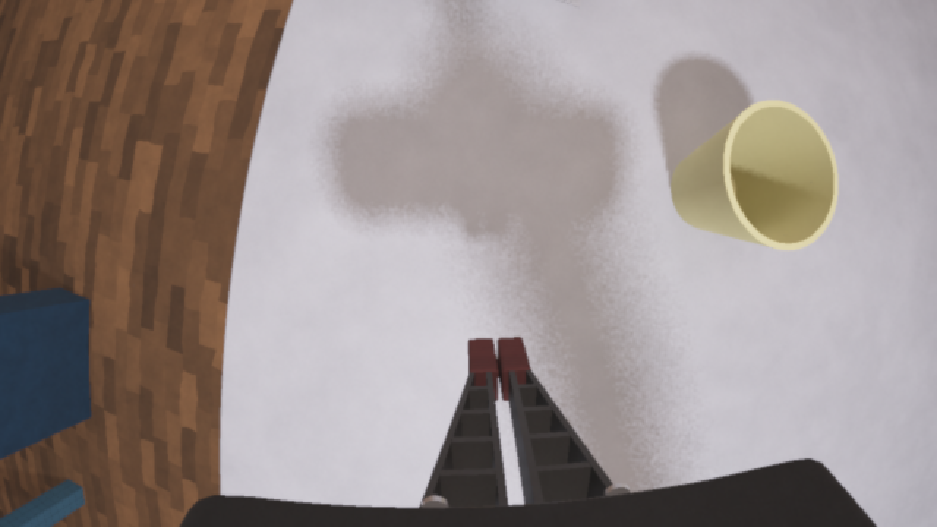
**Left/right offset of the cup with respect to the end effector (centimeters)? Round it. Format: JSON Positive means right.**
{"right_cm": 15}

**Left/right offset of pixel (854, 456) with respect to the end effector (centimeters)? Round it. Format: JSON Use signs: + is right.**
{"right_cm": 29}

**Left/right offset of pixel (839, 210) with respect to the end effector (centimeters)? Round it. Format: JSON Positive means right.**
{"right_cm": 24}

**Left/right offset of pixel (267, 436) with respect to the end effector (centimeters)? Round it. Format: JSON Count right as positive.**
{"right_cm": -14}

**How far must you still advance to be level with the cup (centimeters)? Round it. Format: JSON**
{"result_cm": 7}

